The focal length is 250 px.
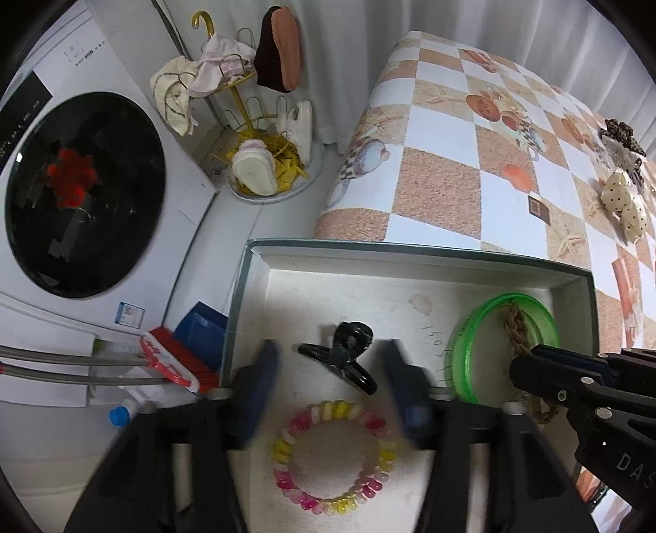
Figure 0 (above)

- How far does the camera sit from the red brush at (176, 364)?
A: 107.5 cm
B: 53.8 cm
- B
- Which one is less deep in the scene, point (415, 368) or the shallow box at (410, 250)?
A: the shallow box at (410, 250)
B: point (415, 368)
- B
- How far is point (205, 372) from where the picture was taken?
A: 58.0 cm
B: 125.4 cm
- A
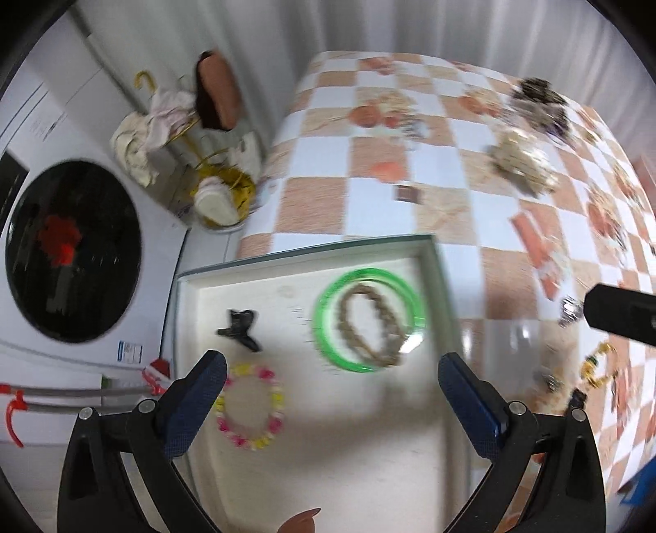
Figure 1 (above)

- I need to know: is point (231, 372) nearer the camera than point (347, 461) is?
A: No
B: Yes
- A
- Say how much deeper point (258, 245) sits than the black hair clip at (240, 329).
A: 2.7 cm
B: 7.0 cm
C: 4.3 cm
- C
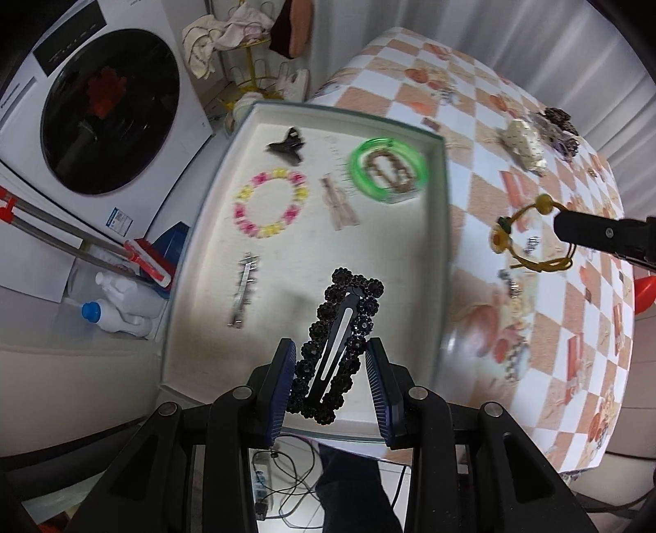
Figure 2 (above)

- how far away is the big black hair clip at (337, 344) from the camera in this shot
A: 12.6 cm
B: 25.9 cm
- A
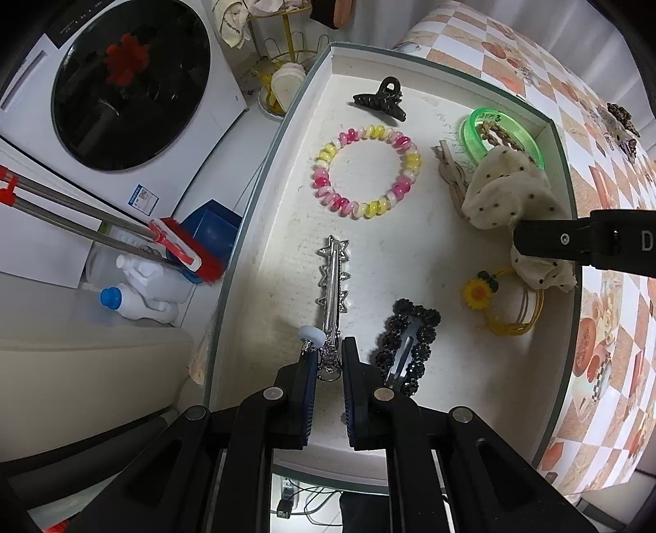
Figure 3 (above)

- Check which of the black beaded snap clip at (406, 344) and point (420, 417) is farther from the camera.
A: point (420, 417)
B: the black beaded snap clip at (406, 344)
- B
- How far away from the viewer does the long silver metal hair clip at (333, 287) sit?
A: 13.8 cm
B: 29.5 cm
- A
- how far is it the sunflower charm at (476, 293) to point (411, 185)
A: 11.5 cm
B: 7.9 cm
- B
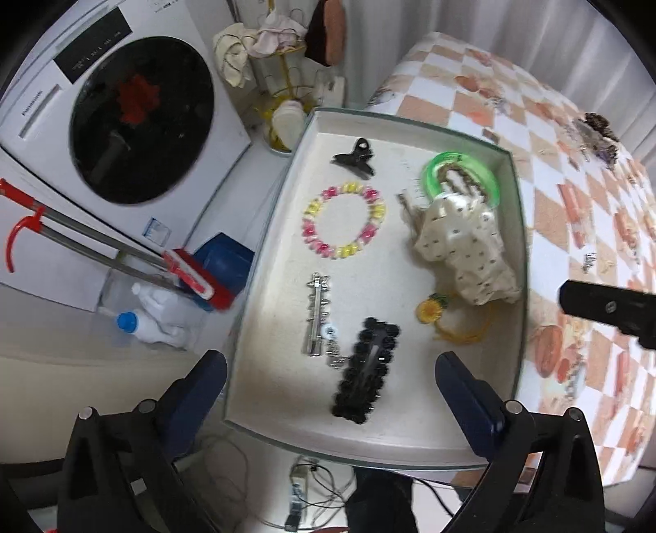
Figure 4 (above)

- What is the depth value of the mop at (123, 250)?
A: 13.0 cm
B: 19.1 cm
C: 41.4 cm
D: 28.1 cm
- C
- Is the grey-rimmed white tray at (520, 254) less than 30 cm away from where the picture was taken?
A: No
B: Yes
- B
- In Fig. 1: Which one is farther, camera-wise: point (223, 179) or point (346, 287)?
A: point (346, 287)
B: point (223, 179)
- B
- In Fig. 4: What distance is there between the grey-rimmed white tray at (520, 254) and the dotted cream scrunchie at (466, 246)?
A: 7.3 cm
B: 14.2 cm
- A
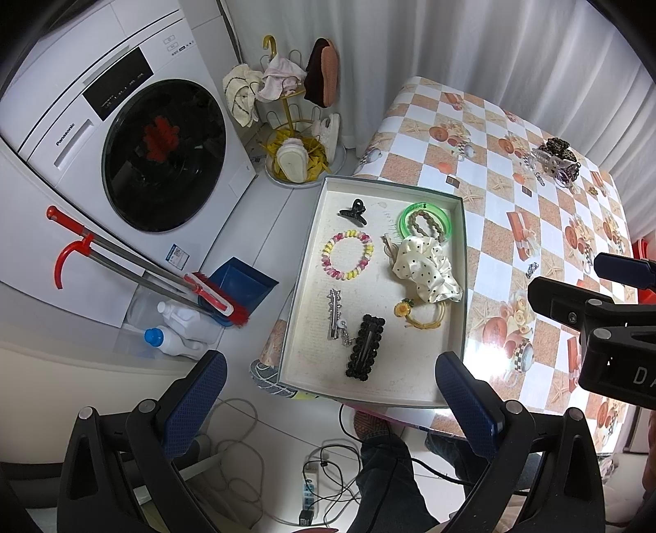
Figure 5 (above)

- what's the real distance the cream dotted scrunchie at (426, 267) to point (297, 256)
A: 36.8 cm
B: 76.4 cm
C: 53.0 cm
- B
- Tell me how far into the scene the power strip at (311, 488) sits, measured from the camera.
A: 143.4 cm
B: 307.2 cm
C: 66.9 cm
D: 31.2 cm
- C
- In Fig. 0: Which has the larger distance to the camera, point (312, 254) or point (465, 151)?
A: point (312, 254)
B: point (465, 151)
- B
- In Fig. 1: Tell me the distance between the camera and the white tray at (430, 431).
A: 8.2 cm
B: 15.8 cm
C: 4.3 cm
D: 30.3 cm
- B
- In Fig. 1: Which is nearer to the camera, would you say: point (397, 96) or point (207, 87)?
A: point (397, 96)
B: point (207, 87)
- A
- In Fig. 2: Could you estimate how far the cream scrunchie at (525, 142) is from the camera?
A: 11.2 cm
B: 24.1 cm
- B
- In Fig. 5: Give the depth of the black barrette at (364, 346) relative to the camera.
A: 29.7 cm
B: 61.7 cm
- A
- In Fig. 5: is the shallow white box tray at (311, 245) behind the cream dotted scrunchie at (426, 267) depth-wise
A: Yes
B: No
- A
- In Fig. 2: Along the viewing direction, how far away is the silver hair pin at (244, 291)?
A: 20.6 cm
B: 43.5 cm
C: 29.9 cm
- A
